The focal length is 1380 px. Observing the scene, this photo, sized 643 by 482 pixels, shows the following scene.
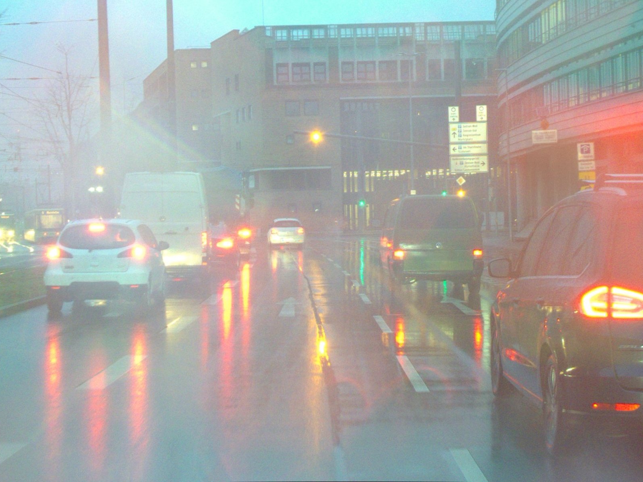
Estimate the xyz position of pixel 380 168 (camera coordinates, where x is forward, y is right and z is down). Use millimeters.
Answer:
(79525, 3424, -4136)

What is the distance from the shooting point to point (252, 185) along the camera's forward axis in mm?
52528

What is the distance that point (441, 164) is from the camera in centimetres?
7939

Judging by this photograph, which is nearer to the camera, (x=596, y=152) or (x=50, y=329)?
(x=50, y=329)

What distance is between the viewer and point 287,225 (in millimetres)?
65862

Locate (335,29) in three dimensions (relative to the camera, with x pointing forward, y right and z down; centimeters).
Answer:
(7884, 79, -1203)

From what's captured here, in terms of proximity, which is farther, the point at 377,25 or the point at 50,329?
the point at 377,25

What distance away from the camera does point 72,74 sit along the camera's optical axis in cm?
3592

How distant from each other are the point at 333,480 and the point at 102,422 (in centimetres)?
1415

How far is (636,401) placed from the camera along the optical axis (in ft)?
24.3

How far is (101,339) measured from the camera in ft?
72.6

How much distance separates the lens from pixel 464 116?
79.1 meters

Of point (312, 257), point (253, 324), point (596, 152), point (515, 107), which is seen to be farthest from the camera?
point (515, 107)

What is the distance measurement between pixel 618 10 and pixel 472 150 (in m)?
42.1

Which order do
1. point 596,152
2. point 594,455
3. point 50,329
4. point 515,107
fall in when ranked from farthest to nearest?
point 515,107, point 596,152, point 50,329, point 594,455

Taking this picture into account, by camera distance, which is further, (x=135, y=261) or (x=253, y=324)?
(x=253, y=324)

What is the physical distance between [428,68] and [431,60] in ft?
1.67

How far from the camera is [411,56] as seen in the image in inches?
3107

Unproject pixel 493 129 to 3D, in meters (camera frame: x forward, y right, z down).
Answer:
(78.89, 9.86, -6.37)

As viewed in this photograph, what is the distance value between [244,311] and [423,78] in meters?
30.2

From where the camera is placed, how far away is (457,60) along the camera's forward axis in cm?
7881

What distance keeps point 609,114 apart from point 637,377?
30723 mm

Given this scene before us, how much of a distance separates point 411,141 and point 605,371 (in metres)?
72.2
